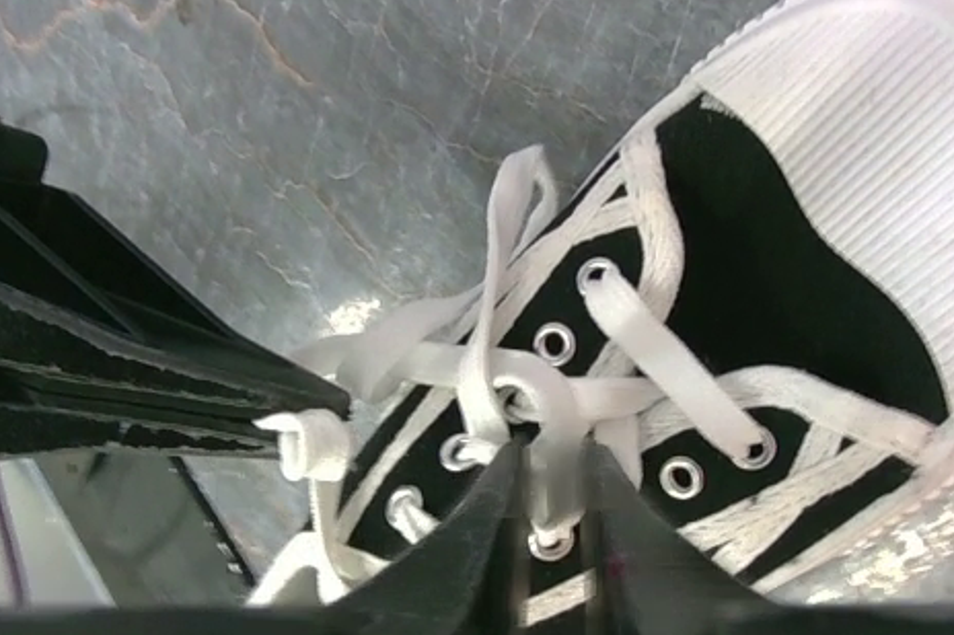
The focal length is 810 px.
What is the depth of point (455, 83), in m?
0.23
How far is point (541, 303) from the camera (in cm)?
16.1
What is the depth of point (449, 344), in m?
0.16
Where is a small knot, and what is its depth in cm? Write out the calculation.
Pixel: (313, 436)
Opposite edges: (304, 412), (304, 477)
Size in pixels = 477 - 412 = 65 px
Physical size ≈ 1.2 cm
Distance = focal length * physical size / size in pixels = 810 * 1.2 / 65 = 15.0 cm
